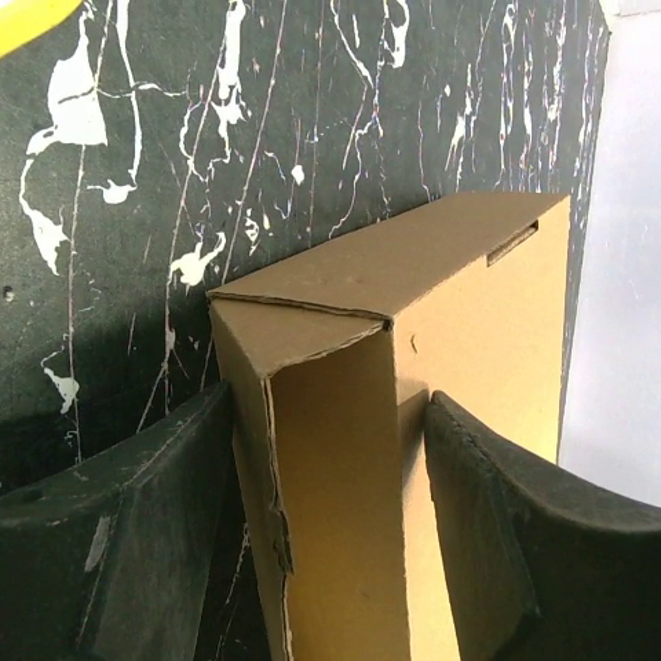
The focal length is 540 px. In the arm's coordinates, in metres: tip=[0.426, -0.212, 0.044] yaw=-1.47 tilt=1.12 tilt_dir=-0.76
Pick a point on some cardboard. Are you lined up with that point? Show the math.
Cardboard: pixel (338, 338)
Where the gripper would land if it went straight down: (231, 380)
Gap right in the image ≈ -0.018 m (measured parallel to the ground, though from here the point appears right of the landing spot)
Gap up in the image ≈ 0.025 m
Image right, in the arm's axes = (cos(yaw), sin(yaw)) = (cos(-1.47), sin(-1.47)) = (0.101, -0.995)
Image up, in the arm's axes = (-sin(yaw), cos(yaw)) = (0.995, 0.101)
Move = gap right · image right + gap up · image up = -0.018 · (0.101, -0.995) + 0.025 · (0.995, 0.101) = (0.023, 0.020) m
Target = tip + move = (0.426, -0.212) + (0.023, 0.020) = (0.449, -0.192) m
Distance to move = √(0.023² + 0.020²) = 0.030 m
Lined up (within 0.02 m)? 0.030 ≥ 0.02, so no
